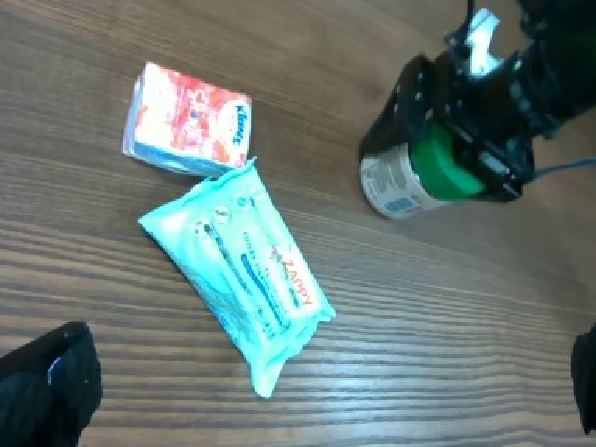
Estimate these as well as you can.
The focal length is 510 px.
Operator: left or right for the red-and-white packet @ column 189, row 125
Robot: left
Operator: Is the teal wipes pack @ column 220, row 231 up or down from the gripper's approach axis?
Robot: down
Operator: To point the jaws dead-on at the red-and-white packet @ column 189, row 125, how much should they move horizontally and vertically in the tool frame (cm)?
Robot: left: 9.3 centimetres / down: 3.7 centimetres
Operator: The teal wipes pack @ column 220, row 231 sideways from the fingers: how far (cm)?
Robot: left: 7.1 centimetres
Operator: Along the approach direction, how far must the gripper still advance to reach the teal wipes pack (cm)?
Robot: 17.6 centimetres
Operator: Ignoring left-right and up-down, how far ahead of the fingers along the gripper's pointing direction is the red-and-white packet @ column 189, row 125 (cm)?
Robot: 21.4 centimetres
